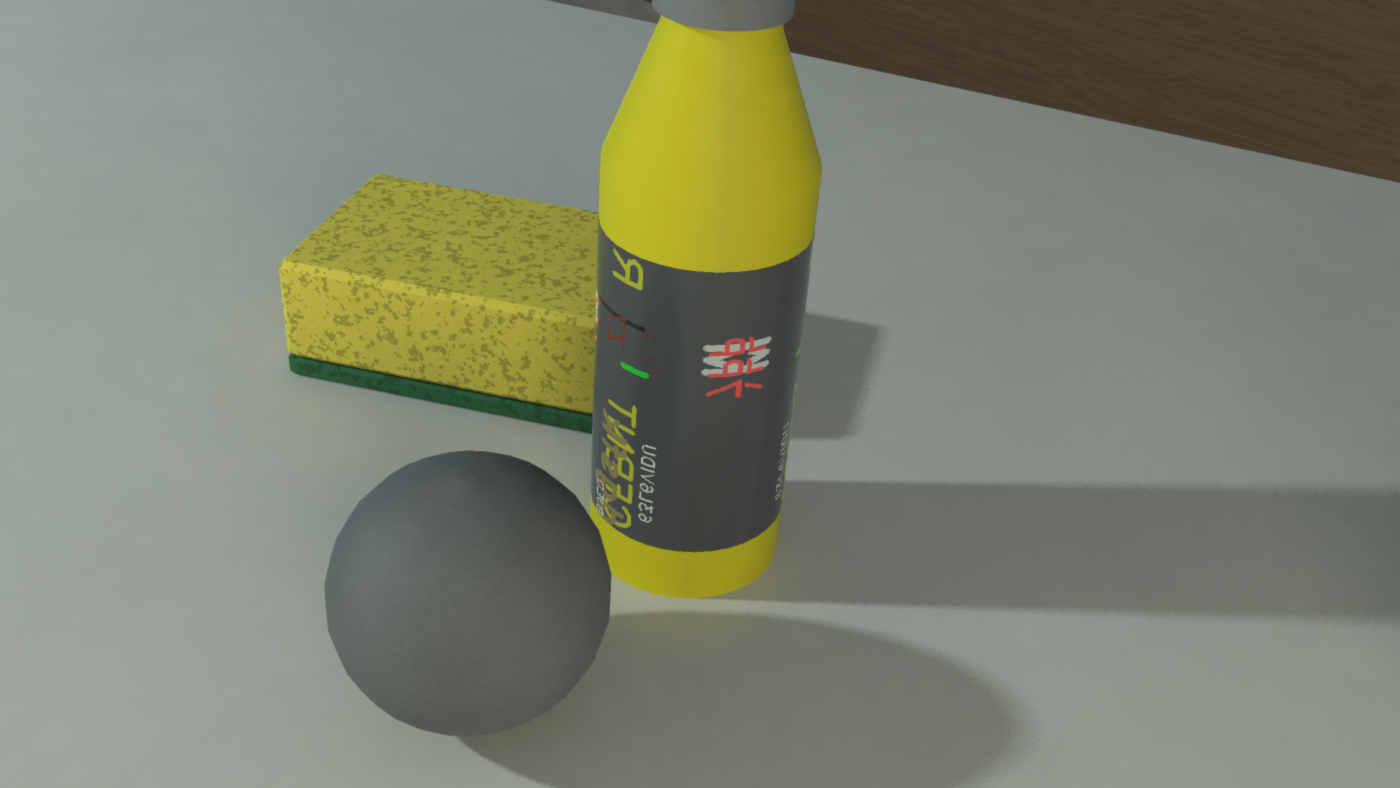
- the bottle located at (701, 299) depth (from camera): 315 millimeters
- the sponge located at (450, 300) depth (from camera): 406 millimeters
- pixel (586, 303)/pixel (1007, 85) farther from lens: Pixel (1007, 85)
